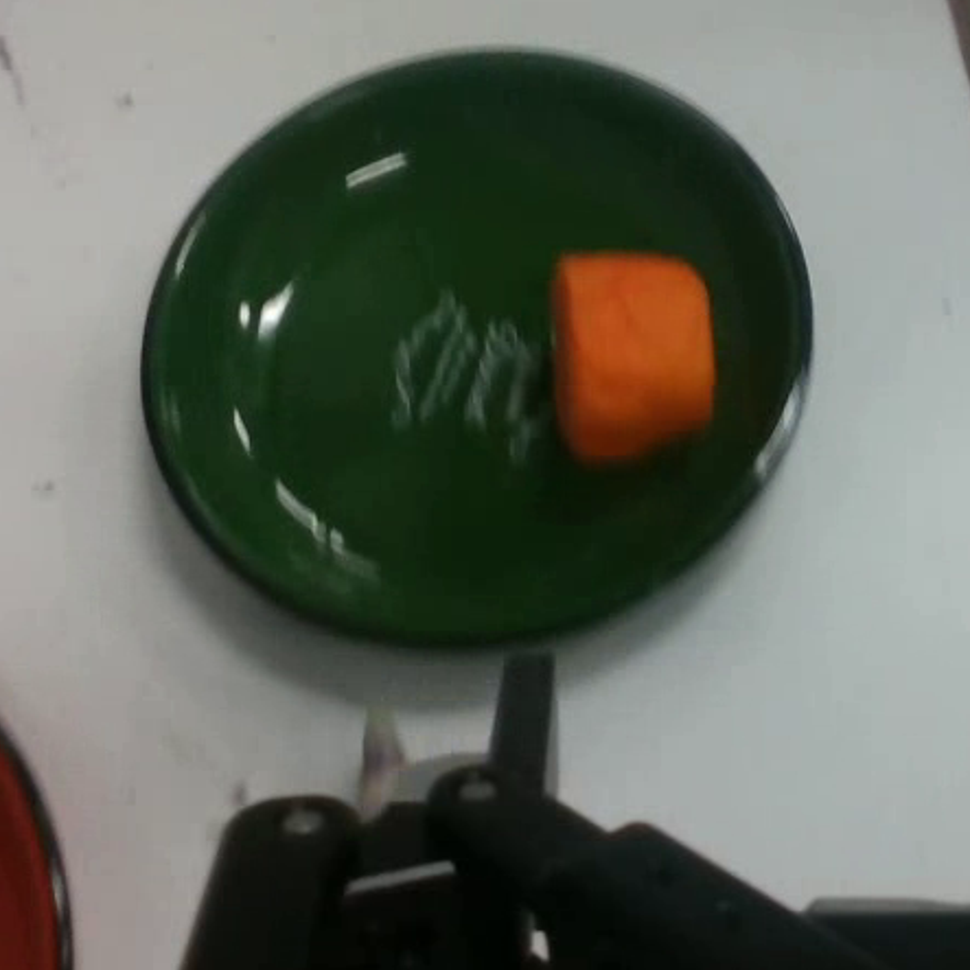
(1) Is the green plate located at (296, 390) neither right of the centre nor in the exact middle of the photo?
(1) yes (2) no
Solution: 1
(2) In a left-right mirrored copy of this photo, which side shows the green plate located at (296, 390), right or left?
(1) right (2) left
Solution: 1
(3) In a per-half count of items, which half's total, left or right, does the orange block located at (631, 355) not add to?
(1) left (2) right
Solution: 1
